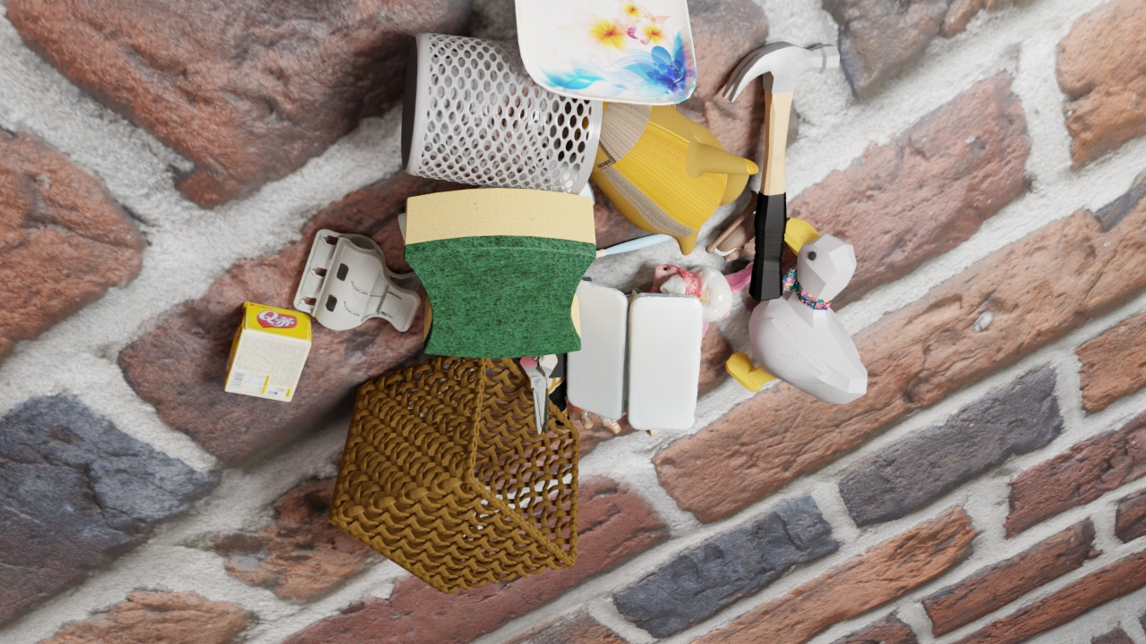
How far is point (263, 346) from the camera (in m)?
1.006
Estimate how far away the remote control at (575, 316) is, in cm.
112.2
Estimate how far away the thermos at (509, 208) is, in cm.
98.4
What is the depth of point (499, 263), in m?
0.903
